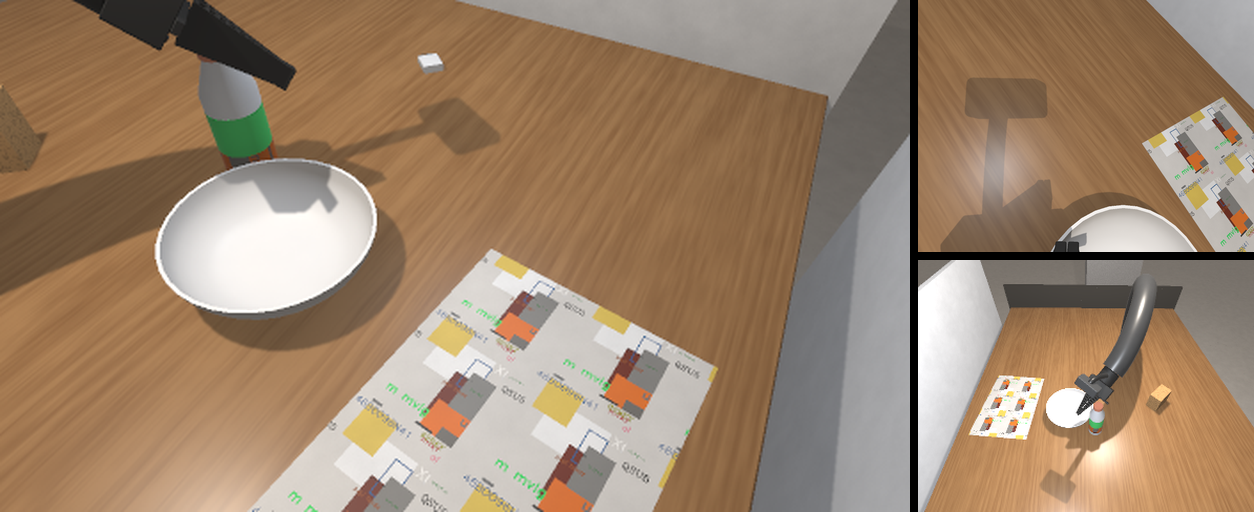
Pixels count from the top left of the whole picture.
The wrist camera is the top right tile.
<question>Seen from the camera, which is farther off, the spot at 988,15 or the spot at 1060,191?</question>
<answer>The spot at 988,15</answer>
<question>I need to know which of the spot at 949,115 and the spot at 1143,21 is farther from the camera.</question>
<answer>The spot at 1143,21</answer>
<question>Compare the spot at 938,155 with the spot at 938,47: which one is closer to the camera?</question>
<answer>The spot at 938,155</answer>
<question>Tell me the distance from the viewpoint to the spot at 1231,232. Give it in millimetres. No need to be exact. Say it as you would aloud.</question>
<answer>Three hundred ten millimetres</answer>
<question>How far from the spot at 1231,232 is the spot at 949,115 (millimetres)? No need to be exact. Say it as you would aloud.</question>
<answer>Three hundred ninety-one millimetres</answer>
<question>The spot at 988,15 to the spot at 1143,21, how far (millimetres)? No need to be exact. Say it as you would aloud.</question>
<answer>Two hundred eighty-six millimetres</answer>
